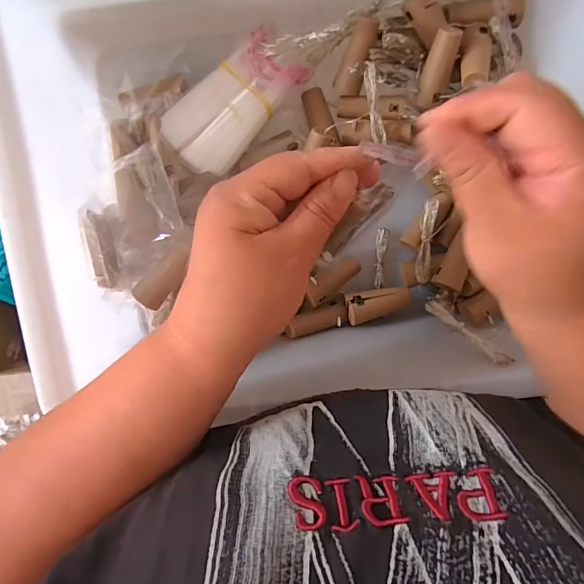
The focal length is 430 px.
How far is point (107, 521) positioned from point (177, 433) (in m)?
0.047

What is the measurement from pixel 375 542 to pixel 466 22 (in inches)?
12.65

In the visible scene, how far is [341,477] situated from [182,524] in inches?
2.71

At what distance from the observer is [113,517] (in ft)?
0.652

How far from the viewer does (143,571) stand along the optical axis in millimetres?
170

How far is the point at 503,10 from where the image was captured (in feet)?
0.931

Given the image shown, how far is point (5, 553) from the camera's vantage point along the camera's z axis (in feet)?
0.645

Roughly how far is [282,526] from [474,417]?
10.8 cm

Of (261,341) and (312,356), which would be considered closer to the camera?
(261,341)

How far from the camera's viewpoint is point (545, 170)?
17.5 cm

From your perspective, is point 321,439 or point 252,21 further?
point 252,21

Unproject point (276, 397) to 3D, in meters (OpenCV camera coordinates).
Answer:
(-0.010, 0.065, 0.273)

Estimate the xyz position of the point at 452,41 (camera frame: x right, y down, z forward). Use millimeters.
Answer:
(105, -165, 278)

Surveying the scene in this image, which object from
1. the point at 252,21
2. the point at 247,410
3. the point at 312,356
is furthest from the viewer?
the point at 252,21

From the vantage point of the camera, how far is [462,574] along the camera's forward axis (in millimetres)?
163

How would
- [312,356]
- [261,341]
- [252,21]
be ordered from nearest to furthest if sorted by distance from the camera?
[261,341] → [312,356] → [252,21]

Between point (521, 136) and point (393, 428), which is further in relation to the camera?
point (393, 428)

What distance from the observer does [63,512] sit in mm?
199

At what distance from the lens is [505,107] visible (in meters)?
0.172

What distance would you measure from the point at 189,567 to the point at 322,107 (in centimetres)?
29.4

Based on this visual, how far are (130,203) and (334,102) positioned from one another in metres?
0.169

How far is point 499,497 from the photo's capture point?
0.596ft

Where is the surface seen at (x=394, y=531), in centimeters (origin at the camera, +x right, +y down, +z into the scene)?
(3.9, 9.2, 17.4)
